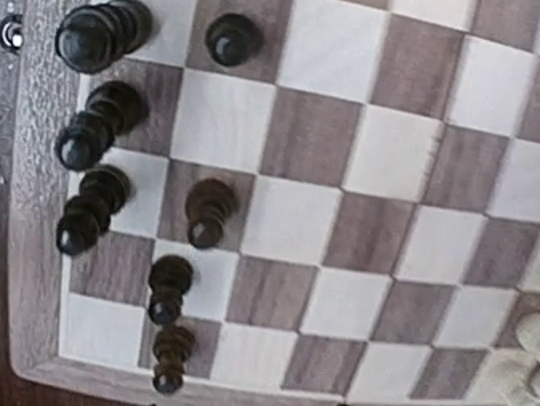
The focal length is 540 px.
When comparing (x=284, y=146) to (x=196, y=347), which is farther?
(x=196, y=347)

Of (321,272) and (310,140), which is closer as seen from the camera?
(310,140)

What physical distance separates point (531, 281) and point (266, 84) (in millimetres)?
137

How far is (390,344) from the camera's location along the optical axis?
0.703ft

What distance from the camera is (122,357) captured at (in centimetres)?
20.9

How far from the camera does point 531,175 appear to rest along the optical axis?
189 millimetres

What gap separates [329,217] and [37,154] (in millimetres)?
103

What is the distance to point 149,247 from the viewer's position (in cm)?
18.9

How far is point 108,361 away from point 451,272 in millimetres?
140

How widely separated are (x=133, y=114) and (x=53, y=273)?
0.072 m

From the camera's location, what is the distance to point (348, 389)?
0.730 feet

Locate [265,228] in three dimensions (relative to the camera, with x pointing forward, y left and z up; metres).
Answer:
(0.189, 0.002, -0.009)

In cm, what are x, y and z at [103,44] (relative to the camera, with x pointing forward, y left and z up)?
(11.1, 3.6, 3.4)

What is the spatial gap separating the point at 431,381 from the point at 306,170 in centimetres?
11.6

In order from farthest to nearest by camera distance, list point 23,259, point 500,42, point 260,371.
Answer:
1. point 260,371
2. point 23,259
3. point 500,42

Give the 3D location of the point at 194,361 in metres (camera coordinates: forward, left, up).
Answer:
(0.212, 0.029, -0.064)

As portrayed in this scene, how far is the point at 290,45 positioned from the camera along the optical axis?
6.45 inches

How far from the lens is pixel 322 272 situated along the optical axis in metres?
0.197

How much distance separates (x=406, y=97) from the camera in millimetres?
173

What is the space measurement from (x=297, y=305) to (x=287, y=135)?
6.6 centimetres

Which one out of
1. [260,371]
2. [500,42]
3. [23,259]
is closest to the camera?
[500,42]

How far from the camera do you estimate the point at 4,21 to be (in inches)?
6.90
